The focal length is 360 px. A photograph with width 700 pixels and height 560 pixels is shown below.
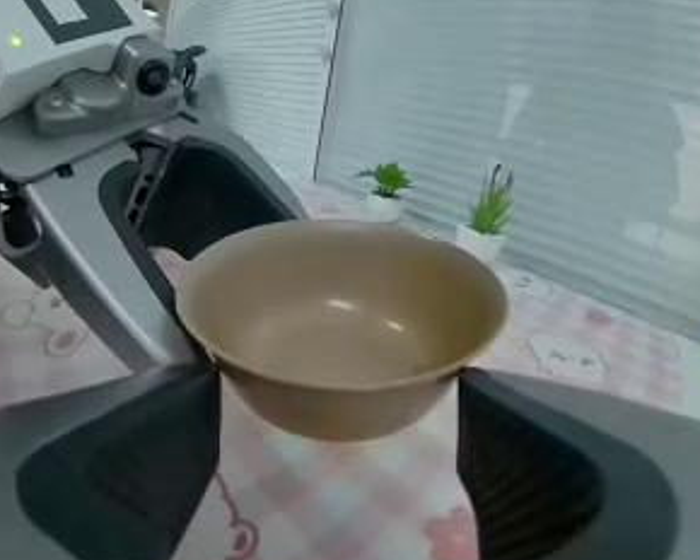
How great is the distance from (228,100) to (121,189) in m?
1.056

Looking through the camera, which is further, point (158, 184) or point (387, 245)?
point (158, 184)

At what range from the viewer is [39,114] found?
9.8 centimetres

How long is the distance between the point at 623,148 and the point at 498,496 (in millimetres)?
497

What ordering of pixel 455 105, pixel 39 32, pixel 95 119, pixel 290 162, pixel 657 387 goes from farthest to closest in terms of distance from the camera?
1. pixel 290 162
2. pixel 455 105
3. pixel 657 387
4. pixel 95 119
5. pixel 39 32

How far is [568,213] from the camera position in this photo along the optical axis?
465mm

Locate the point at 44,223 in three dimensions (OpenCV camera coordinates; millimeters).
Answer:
(-102, -14, 99)

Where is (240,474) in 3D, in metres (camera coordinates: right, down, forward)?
(-0.055, 0.101, 0.179)

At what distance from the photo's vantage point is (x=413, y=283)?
126mm

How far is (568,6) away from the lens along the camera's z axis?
36.8cm

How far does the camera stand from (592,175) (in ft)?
1.400

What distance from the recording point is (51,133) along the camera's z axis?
4.17 inches

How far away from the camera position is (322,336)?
12.5 centimetres

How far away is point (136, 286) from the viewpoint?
108 millimetres

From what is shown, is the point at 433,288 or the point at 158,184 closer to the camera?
the point at 433,288

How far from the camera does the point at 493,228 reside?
473mm

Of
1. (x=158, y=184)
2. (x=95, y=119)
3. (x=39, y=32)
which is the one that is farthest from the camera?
(x=158, y=184)

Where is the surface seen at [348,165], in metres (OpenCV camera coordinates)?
(-0.002, -0.236, 0.721)

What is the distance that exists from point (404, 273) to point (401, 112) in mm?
570

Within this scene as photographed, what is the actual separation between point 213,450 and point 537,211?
20.78 inches

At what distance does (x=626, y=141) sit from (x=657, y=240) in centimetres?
13.6

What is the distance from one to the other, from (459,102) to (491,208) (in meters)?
0.201

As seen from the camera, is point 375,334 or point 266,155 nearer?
point 375,334
